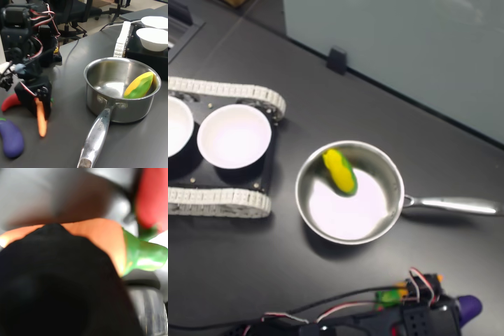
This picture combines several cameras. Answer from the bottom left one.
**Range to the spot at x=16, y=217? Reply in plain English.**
Measured from the camera, the spot at x=16, y=217 is 12.1 centimetres away.

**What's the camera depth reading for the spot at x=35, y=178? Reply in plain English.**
The depth of the spot at x=35, y=178 is 9.3 centimetres.

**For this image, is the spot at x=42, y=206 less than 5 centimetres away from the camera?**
No.

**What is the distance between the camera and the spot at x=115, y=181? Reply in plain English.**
Looking through the camera, the spot at x=115, y=181 is about 9.8 centimetres away.

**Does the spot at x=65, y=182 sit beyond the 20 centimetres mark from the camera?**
No.

